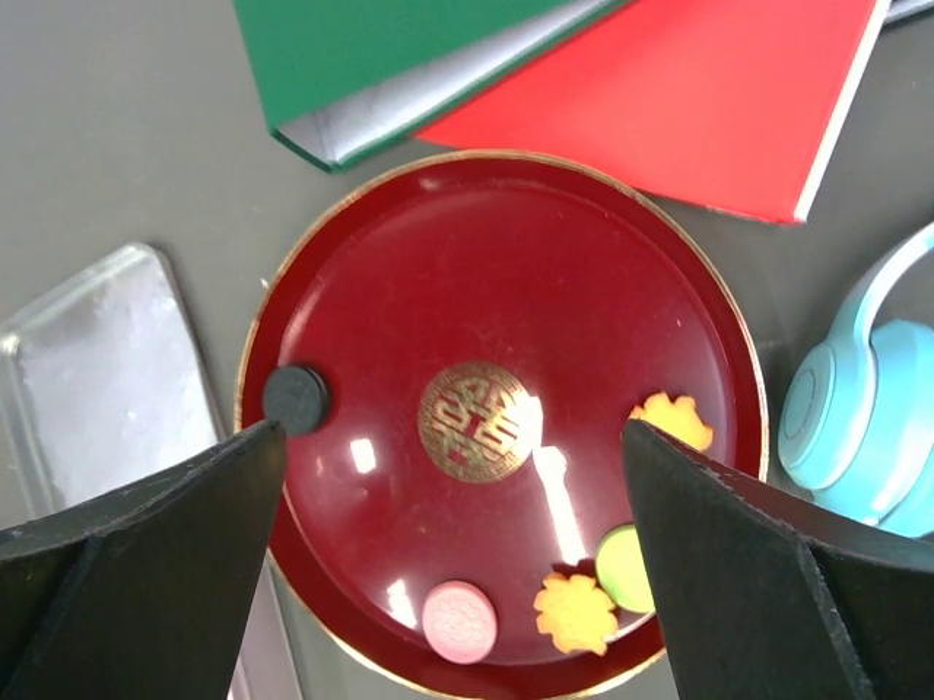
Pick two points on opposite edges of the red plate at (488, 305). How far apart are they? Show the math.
Physical size: about 29.9 cm
Edges: (359, 656), (626, 189)
Size in the image = sqrt((626 - 359)^2 + (656 - 189)^2) = 538 px
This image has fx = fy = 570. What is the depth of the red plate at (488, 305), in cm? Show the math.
Distance = focal length * physical size / size in the image = 570 * 29.9 / 538 = 31.7 cm
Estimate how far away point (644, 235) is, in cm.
30.6
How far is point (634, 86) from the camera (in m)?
0.296
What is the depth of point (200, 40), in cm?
40.8
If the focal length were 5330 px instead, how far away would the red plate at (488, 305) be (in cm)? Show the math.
Distance = focal length * physical size / size in the image = 5330 * 29.9 / 538 = 296.2 cm
